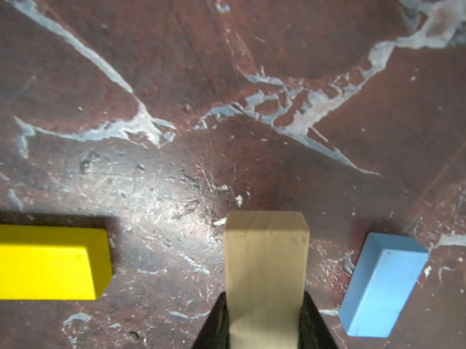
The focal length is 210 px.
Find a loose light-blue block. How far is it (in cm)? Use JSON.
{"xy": [383, 283], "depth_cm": 11.6}
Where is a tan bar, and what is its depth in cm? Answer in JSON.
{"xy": [267, 257], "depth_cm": 7.4}
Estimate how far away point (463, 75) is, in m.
0.097
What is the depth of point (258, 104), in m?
0.093
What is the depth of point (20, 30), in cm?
7.7
